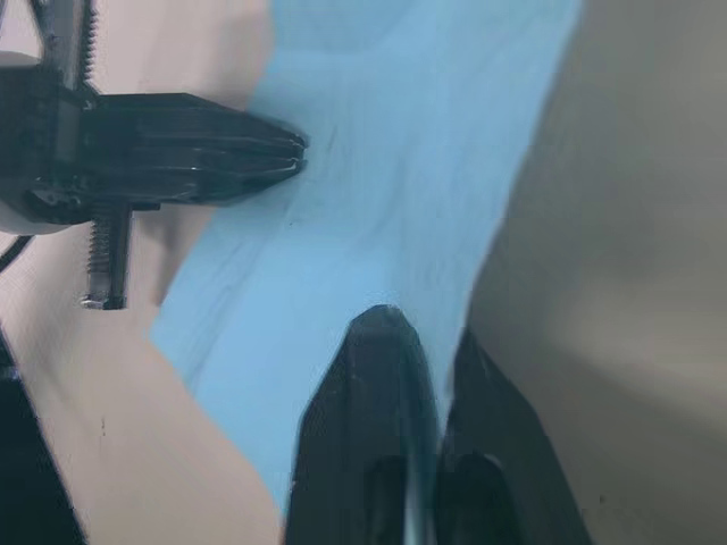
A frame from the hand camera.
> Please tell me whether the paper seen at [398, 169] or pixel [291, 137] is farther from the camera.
pixel [291, 137]
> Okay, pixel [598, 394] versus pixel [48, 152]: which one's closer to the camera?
pixel [598, 394]
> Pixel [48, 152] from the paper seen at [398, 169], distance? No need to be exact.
~10 cm
